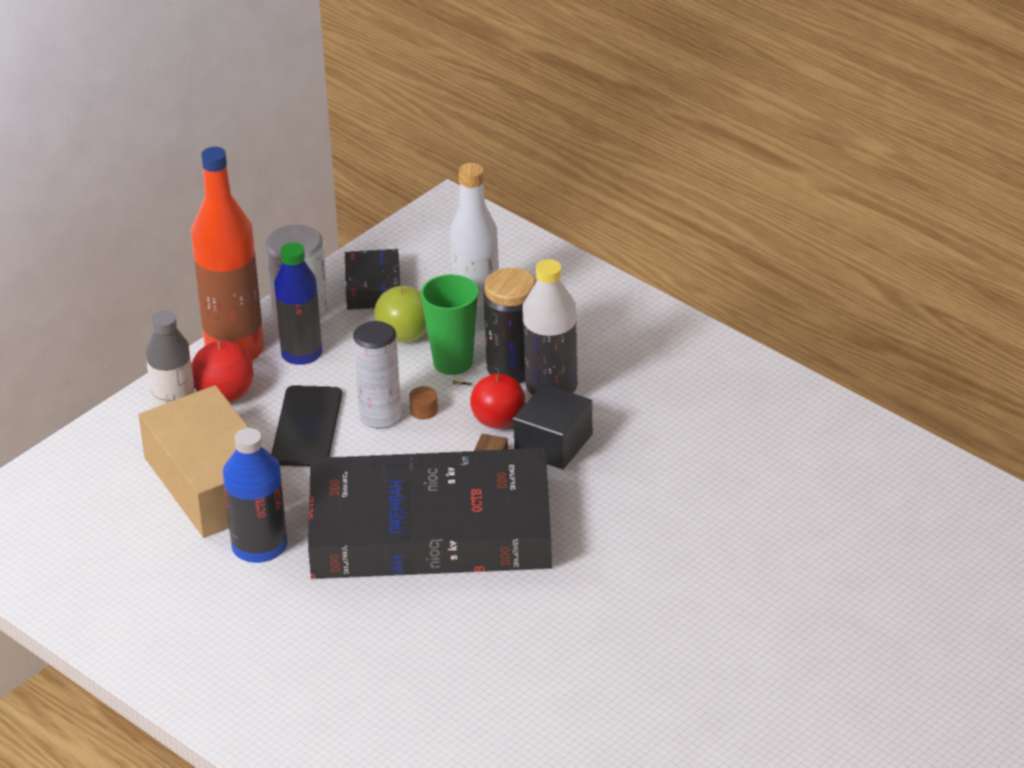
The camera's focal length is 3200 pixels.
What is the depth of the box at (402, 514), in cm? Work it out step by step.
Real size ~ 27.9 cm
Edge pixels: (309, 518), (548, 508)
Size in pixels = sqrt((548 - 309)**2 + (518 - 508)**2) = 239 px
Depth = focal length * real size / size in pixels = 3200 * 27.9 / 239 = 373.6 cm
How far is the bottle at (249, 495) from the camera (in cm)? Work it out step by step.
Real size ~ 6.7 cm
Edge pixels: (225, 498), (282, 492)
Size in pixels = sqrt((282 - 225)**2 + (498 - 492)**2) = 57 px
Depth = focal length * real size / size in pixels = 3200 * 6.7 / 57 = 376.1 cm
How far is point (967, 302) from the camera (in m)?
5.113
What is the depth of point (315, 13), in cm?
436.8
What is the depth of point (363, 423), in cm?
393.8
